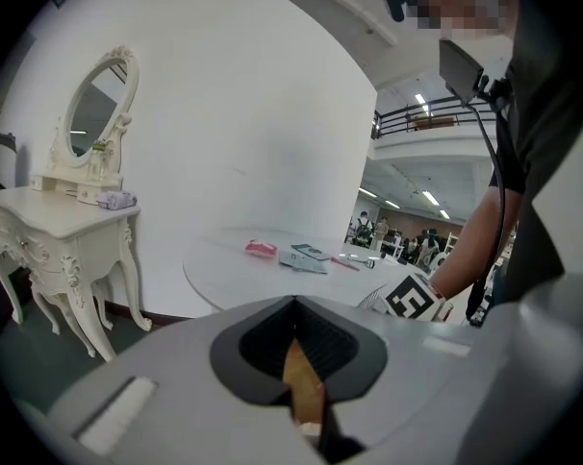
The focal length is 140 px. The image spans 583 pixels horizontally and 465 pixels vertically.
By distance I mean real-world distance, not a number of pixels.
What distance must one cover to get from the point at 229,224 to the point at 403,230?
6.869m

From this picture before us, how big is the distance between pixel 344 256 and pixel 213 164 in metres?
0.733

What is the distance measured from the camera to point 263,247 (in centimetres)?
42.8

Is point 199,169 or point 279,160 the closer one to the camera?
point 199,169

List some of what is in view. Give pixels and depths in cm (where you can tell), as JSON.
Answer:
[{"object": "railed mezzanine", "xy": [441, 112]}, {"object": "wall", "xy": [258, 137], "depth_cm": 62.4}, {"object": "oval mirror", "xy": [95, 107]}, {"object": "ornate dresser", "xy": [57, 223]}]

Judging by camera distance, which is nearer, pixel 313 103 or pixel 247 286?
pixel 247 286

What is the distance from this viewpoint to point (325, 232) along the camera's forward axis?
941 millimetres

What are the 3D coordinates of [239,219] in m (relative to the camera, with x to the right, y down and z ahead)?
(-0.264, -0.065, 0.707)

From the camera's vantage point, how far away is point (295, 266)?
0.406 m

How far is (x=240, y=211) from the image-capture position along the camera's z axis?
698mm

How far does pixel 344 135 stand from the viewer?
0.791 meters

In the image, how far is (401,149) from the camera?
2.181 metres

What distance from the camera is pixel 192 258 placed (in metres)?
0.301

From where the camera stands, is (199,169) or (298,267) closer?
(298,267)

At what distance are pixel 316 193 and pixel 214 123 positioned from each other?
25.52 inches

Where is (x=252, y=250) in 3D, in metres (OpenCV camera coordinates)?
(-0.114, 0.052, 0.416)

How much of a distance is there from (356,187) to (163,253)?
123.2cm

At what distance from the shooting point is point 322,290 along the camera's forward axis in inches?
12.54
